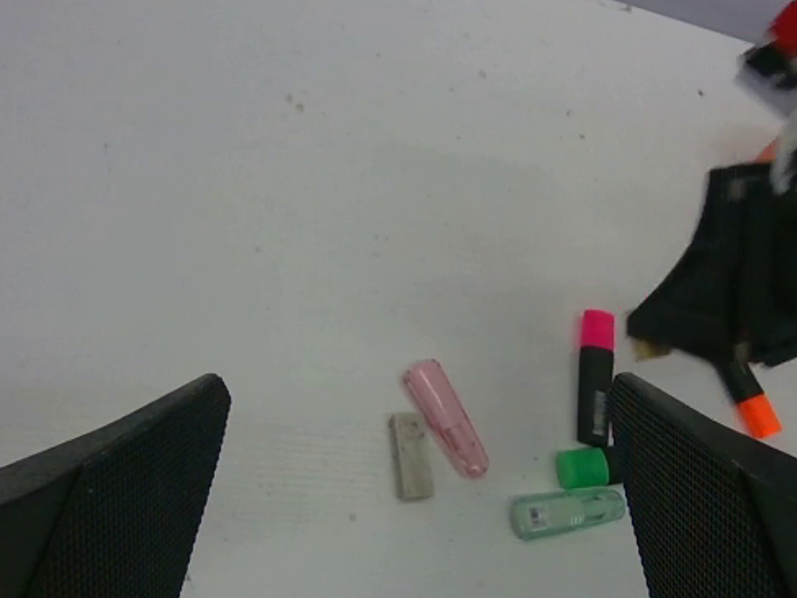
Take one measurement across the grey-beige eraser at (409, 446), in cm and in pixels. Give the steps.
Physical size ≈ 5.4 cm
Edge pixels: (406, 414), (416, 498)
Size in pixels = √((416 − 406)² + (498 − 414)²) = 85 px
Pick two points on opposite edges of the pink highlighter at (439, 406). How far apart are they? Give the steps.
Physical size ≈ 8.6 cm
Edge pixels: (417, 364), (478, 478)
Size in pixels = √((478 − 417)² + (478 − 364)²) = 129 px
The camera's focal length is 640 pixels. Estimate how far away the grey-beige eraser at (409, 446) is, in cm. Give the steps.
Distance = focal length × physical size / size in pixels = 640 × 5.4 / 85 = 40.7 cm
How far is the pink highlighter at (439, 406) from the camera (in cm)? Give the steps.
Distance = focal length × physical size / size in pixels = 640 × 8.6 / 129 = 42.7 cm
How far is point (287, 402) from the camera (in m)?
0.403
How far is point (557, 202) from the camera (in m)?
0.550
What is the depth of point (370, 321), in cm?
44.5
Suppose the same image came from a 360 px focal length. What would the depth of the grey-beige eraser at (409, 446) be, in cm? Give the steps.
Distance = focal length × physical size / size in pixels = 360 × 5.4 / 85 = 22.9 cm
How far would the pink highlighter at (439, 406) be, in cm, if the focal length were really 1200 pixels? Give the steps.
Distance = focal length × physical size / size in pixels = 1200 × 8.6 / 129 = 80.0 cm
